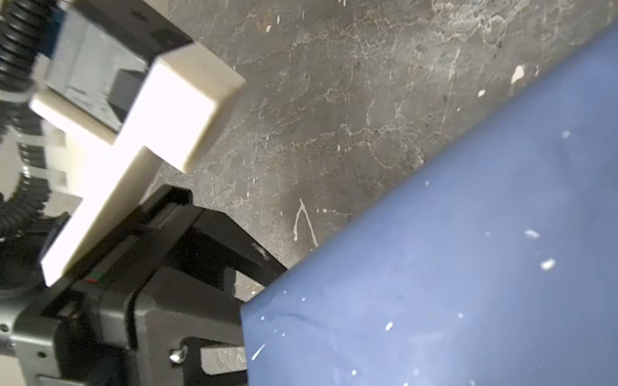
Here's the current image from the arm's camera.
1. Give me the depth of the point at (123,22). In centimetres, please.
I'd say 14.2 centimetres.
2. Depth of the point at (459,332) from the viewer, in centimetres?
The depth is 8.0 centimetres.
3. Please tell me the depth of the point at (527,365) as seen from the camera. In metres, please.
Approximately 0.067 metres.
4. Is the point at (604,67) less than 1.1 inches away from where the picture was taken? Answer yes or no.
no
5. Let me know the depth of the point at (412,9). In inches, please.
Roughly 8.1 inches from the viewpoint.
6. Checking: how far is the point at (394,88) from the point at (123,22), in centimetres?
They're about 11.4 centimetres apart.
